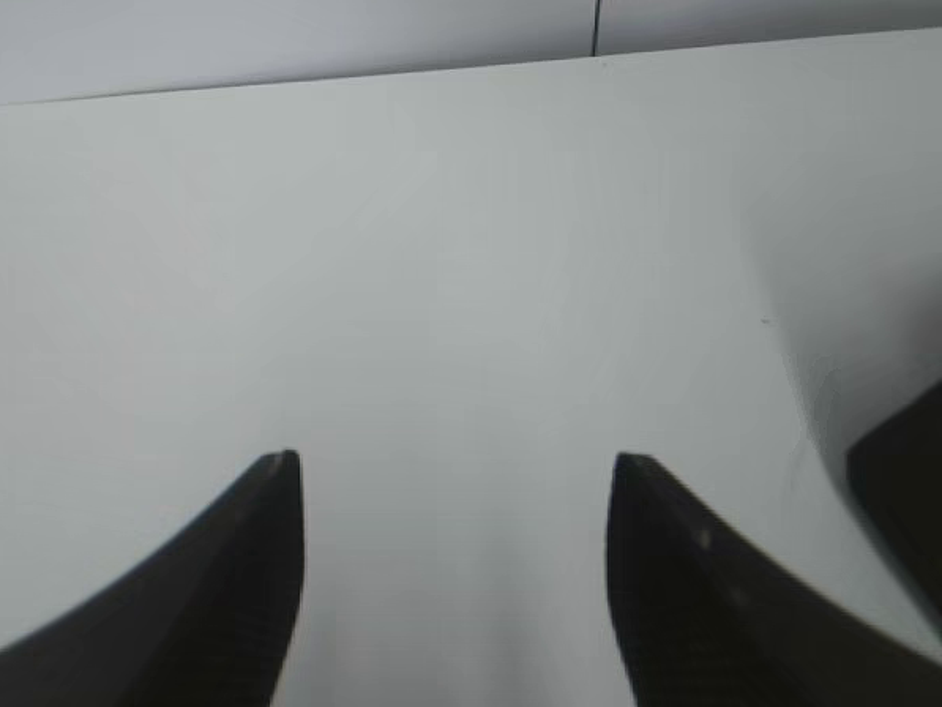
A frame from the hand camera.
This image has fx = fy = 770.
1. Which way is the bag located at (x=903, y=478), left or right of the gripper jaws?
In this image, the bag located at (x=903, y=478) sits on the gripper's right.
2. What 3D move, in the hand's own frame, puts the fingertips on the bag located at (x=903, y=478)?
In the tool frame, the offset from the fingertips to the bag located at (x=903, y=478) is 14.4 cm to the right, 6.8 cm down and 11.0 cm forward.
